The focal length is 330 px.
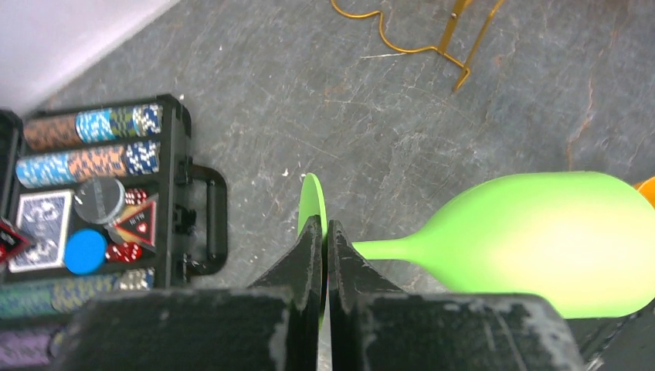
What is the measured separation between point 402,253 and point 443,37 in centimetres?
40.6

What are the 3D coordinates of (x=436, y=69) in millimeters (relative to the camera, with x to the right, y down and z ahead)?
(152, -172, 491)

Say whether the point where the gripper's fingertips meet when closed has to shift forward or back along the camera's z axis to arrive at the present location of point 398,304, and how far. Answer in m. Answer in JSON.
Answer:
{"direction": "back", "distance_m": 0.116}

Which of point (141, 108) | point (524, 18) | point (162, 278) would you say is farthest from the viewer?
point (524, 18)

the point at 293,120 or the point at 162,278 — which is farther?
the point at 293,120

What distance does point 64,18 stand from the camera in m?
0.484

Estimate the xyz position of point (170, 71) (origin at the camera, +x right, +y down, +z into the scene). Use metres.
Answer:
(-0.251, -0.178, 0.512)

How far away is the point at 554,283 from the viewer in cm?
15.2

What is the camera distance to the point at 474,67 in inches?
19.24

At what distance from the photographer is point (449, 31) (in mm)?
452

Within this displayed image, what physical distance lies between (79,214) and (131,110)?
140mm

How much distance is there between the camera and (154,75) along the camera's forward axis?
0.512m

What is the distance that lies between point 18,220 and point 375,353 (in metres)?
0.532

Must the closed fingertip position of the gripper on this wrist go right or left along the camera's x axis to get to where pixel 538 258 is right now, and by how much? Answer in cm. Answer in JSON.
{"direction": "right", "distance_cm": 9.6}

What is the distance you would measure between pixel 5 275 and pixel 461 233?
0.502 meters

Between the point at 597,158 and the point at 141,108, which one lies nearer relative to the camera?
the point at 141,108

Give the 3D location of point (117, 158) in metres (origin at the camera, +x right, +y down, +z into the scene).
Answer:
(-0.260, -0.034, 0.399)

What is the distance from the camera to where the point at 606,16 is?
0.501m

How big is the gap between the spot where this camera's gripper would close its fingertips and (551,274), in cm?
10.4

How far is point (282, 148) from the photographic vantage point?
0.470m

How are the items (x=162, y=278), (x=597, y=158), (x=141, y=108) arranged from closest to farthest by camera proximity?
(x=162, y=278), (x=141, y=108), (x=597, y=158)

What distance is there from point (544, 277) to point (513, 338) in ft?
0.483

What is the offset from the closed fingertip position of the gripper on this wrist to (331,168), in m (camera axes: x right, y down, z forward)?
(0.000, -0.044, 0.309)

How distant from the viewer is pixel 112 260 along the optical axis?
380 millimetres

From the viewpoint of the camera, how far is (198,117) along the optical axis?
49.0 cm

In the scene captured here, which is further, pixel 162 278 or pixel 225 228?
pixel 225 228

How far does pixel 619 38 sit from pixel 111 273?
0.757m
